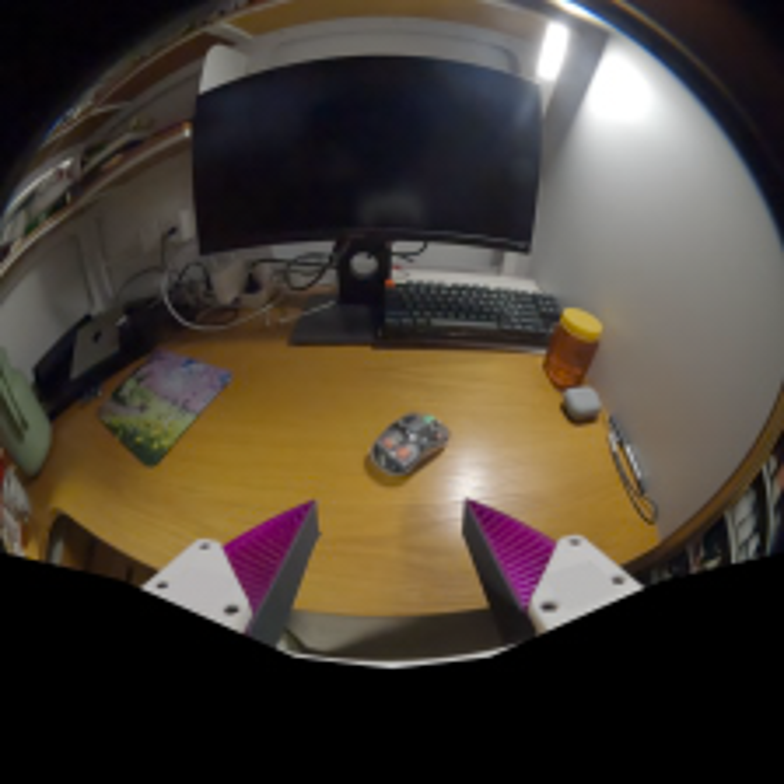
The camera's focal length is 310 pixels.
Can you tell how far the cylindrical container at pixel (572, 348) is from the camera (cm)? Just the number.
42.3
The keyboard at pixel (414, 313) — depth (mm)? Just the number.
505
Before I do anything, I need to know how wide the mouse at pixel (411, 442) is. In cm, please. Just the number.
5.8
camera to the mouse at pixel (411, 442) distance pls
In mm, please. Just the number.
347
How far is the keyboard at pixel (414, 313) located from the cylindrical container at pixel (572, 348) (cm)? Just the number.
26.8
